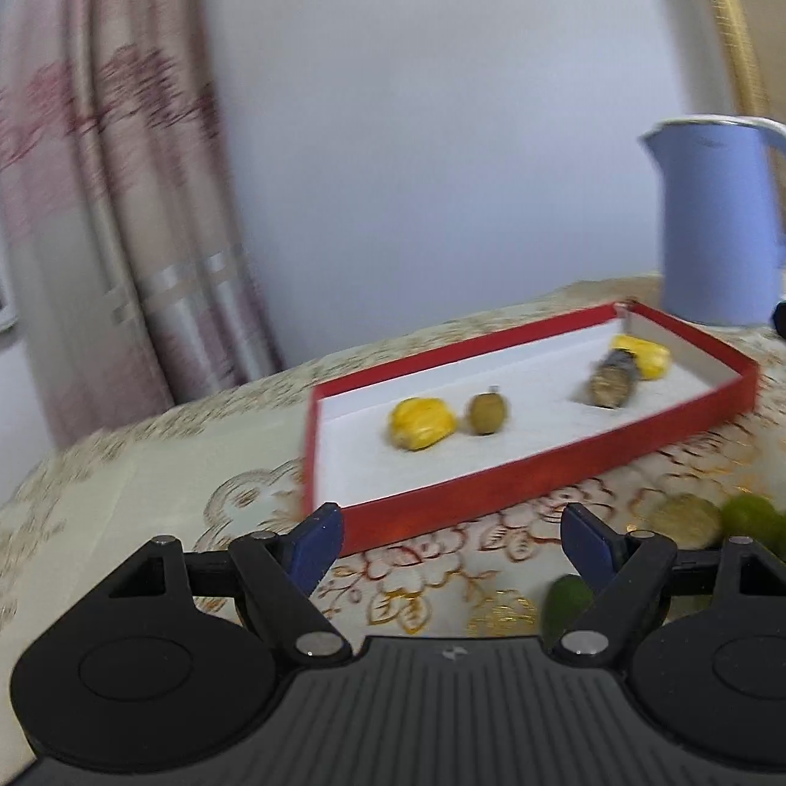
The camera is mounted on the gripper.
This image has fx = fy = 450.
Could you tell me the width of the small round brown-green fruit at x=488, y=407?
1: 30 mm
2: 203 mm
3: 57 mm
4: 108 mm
1

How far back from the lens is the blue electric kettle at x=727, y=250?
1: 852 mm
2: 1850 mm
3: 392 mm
3

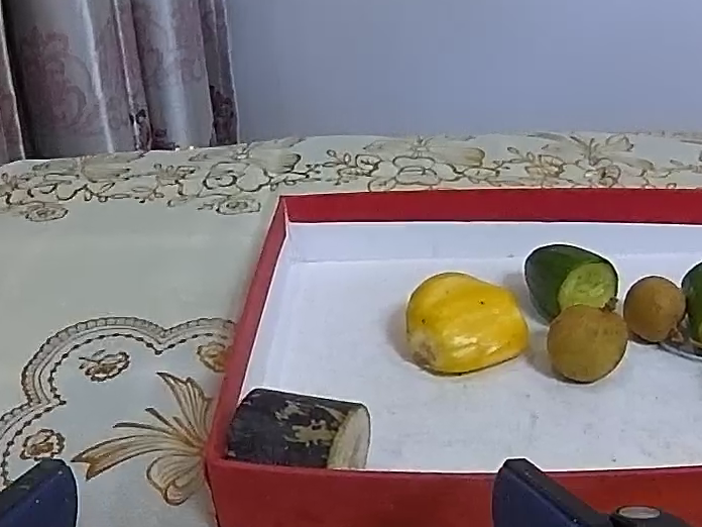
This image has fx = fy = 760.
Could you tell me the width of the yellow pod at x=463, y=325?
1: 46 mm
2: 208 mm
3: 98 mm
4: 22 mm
1

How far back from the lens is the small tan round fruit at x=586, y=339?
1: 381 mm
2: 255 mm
2

